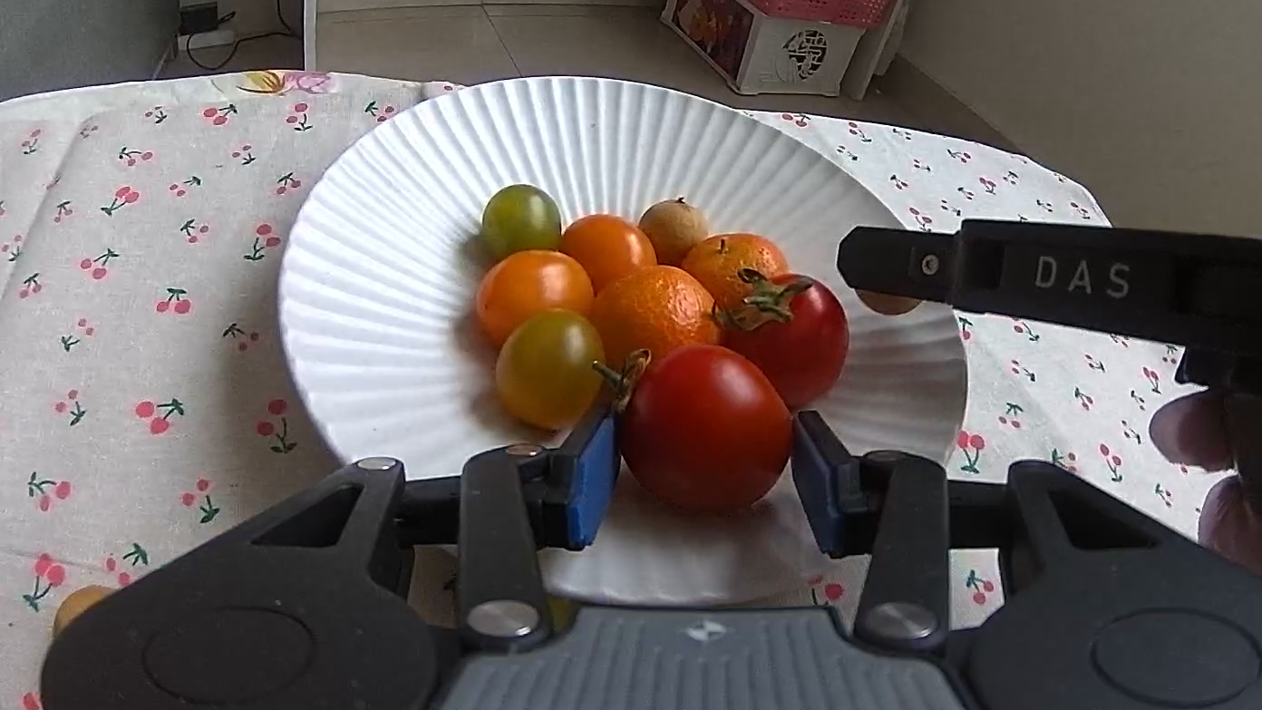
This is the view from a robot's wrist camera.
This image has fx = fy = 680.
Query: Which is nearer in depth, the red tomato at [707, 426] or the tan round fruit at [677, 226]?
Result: the red tomato
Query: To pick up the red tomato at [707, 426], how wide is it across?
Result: about 3.6 cm
